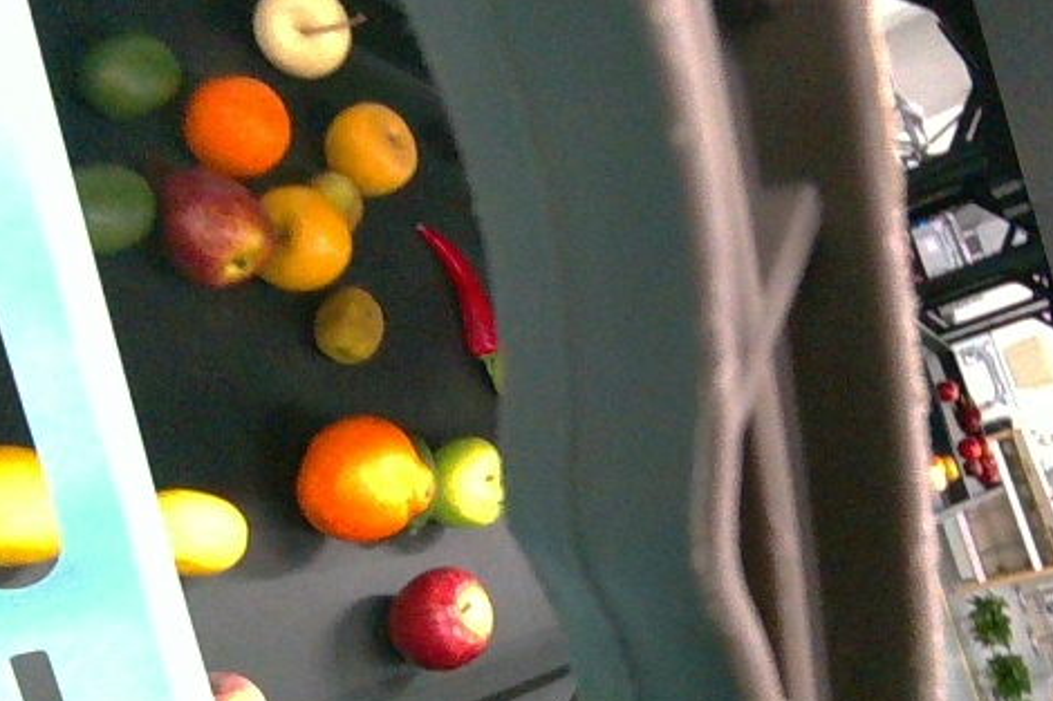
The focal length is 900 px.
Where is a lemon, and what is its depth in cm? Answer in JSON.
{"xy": [202, 531], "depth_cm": 51.0}
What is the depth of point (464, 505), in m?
0.74
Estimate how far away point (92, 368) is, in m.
0.20
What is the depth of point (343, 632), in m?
0.64
